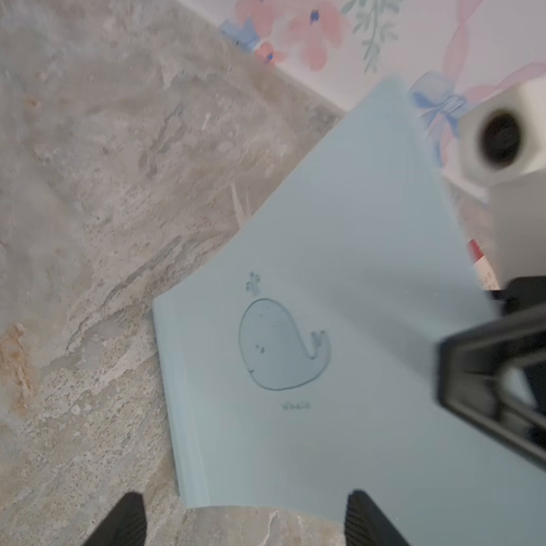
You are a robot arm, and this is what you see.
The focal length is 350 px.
the whale at (278, 346) distance from fingertips = 8.7 cm
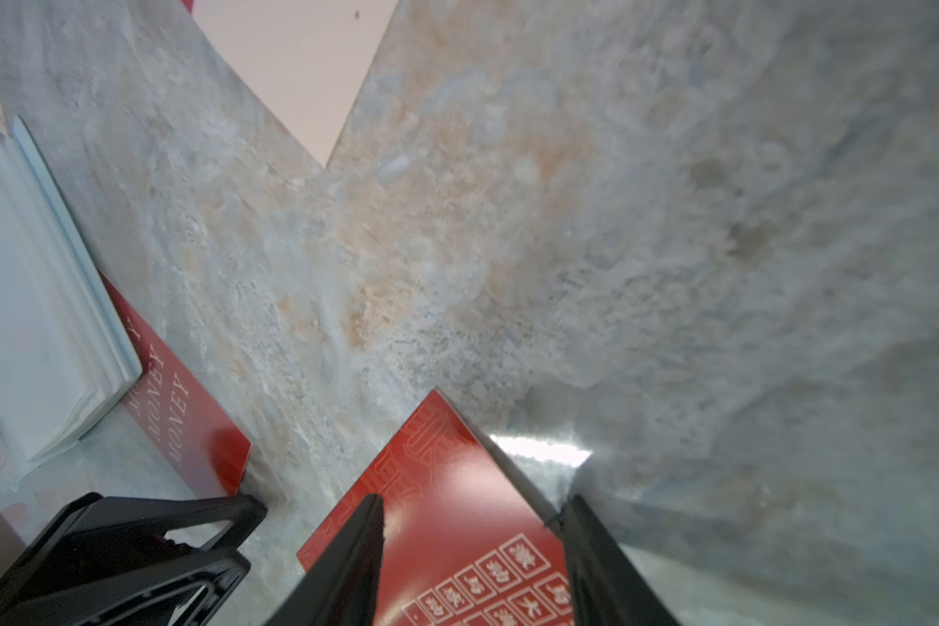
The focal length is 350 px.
the MONEY card at (179, 411) distance from fingertips = 19.4 cm
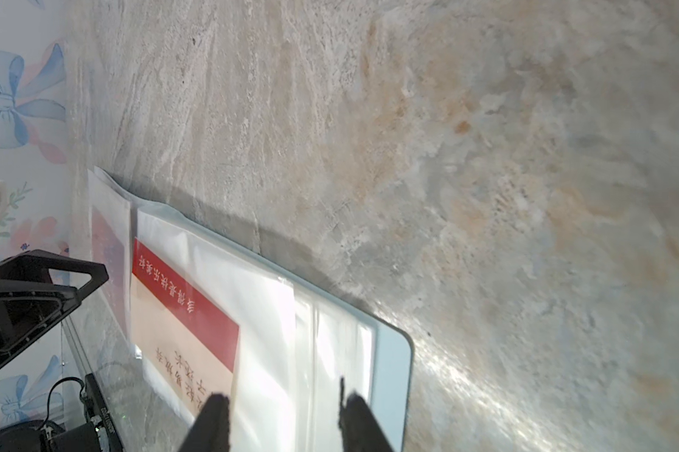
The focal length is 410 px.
the album at (388, 368) distance from fingertips = 9.7 cm
